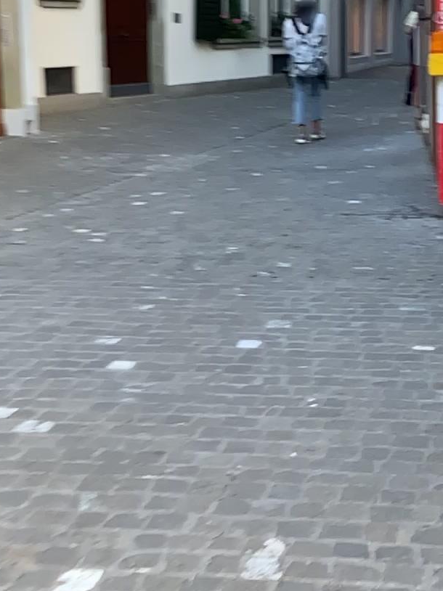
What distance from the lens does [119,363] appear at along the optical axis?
4.33 meters

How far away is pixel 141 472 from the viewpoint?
127 inches

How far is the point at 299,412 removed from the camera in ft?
12.1

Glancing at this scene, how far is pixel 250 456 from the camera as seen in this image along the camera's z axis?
332cm

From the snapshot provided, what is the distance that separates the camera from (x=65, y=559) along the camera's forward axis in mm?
2688
